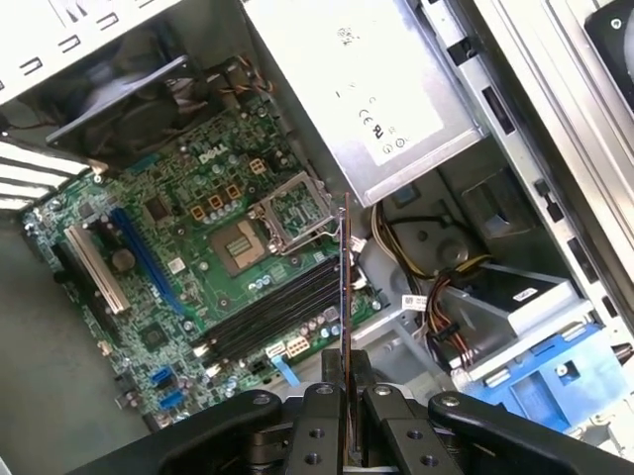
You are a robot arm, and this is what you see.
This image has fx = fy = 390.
Input: What's the actual width across the processor chip located at (239,246)? [centimetres] A rough figure will do.
Output: About 4 cm across.
